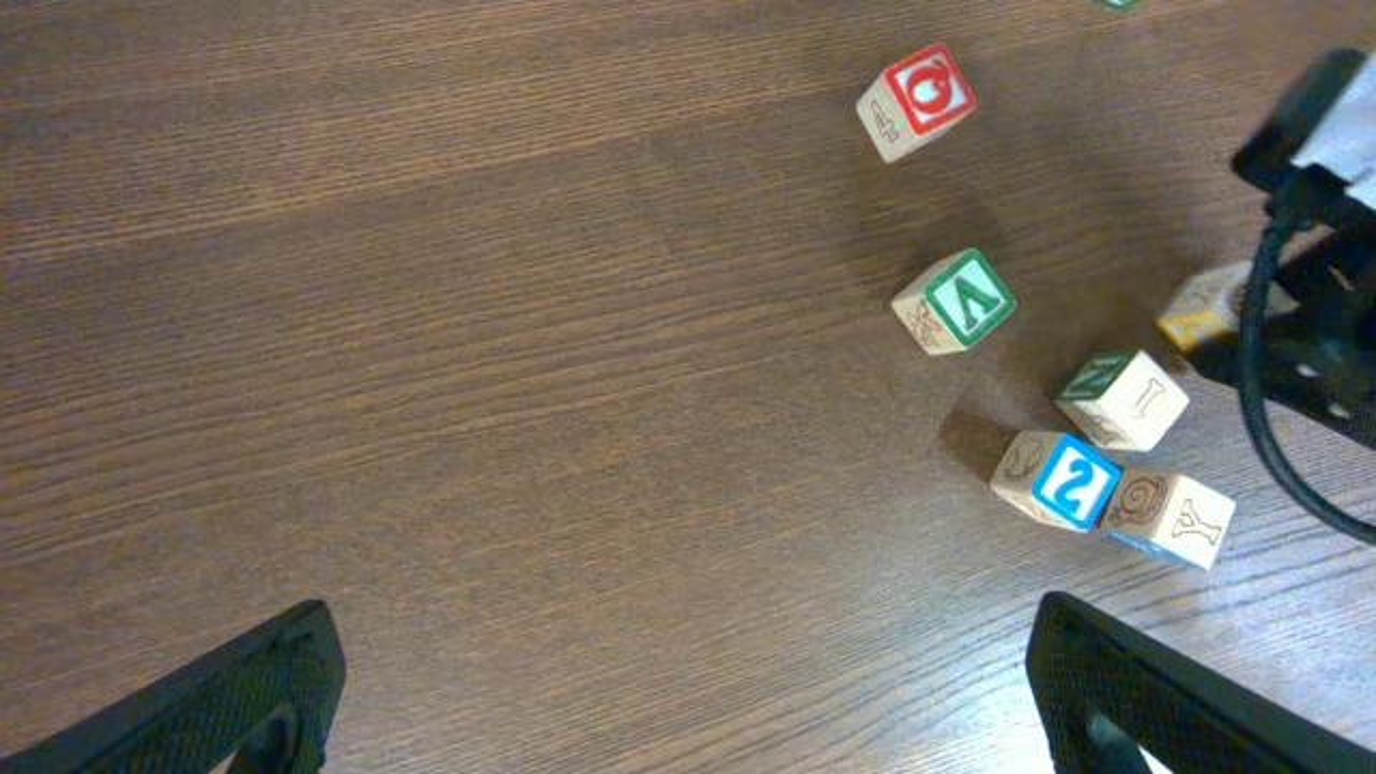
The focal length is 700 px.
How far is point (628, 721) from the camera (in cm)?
27.9
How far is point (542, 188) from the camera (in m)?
0.285
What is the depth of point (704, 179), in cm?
29.3
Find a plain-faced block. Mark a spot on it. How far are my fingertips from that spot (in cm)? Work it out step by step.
Where the fingertips would meet: pixel (683, 635), depth ≈ 9.5 cm
Plain-faced block: pixel (1168, 517), depth ≈ 27.9 cm
Forward = object depth − fingertip depth = 27.9 − 9.5 = 18.4 cm
Right of the fingertips ≈ 19.4 cm
Down from the fingertips ≈ 1.8 cm
Straight-line distance = √(forward² + right² + down²) = √(18.4² + 19.4² + 1.8²) = 26.8 cm
